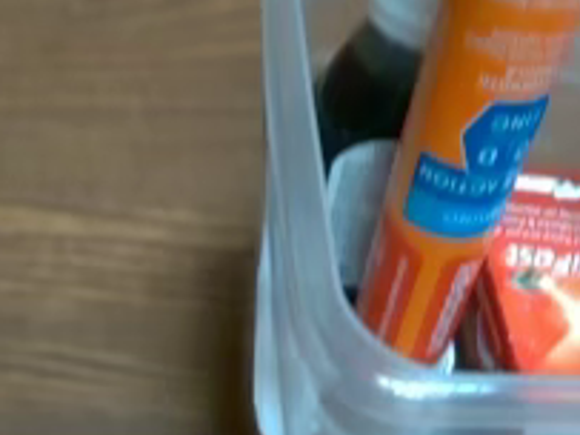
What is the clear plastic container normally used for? Holding and storing small items
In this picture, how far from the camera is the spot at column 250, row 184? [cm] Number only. 30.7
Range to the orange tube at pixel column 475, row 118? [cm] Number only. 18.1
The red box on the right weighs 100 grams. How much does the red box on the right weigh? 100 grams
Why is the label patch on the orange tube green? The label patch on the orange tube is blue, not green.
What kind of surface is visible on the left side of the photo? A brown wood-grain surface
